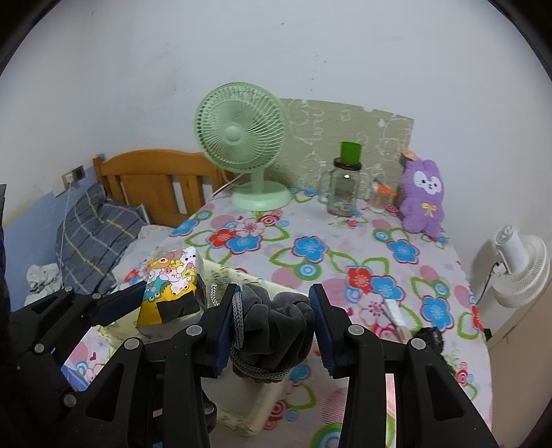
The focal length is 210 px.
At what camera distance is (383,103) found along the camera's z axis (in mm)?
448

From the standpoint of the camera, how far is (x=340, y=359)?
65 millimetres

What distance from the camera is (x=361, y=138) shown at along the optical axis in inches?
20.90

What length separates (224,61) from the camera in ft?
1.615

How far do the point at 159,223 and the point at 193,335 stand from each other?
1.043m

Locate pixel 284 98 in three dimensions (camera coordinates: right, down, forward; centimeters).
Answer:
(2.9, -40.4, 53.0)

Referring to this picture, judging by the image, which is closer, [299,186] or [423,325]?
[423,325]

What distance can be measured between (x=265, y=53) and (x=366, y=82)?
30.2 centimetres

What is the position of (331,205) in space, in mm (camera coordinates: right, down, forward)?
(146, -78, 525)

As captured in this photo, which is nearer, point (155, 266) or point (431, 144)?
point (155, 266)

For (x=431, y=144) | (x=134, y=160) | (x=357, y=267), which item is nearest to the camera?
(x=357, y=267)

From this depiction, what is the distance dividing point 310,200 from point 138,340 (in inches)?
22.90

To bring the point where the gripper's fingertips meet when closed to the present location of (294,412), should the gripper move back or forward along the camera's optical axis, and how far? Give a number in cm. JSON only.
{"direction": "forward", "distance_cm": 5.6}

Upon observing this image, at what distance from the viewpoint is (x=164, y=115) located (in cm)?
65.4

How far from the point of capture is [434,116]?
405mm

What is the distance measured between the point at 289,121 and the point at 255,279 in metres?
0.519

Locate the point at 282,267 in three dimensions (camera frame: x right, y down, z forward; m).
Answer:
(0.014, 0.058, 0.389)

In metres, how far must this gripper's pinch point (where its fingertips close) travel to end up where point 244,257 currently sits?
0.287

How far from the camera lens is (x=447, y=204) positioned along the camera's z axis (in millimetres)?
525

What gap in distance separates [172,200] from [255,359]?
0.914 metres

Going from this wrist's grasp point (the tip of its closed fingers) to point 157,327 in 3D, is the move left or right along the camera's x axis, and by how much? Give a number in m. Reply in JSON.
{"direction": "left", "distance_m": 0.079}

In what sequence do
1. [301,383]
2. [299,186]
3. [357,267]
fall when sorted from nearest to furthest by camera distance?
[301,383] → [357,267] → [299,186]

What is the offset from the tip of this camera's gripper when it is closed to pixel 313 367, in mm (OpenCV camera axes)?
(50, 134, 105)

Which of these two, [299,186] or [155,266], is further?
[299,186]

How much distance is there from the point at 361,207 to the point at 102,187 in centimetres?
134.7

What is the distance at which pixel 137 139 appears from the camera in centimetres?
75.0

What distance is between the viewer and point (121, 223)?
780 mm
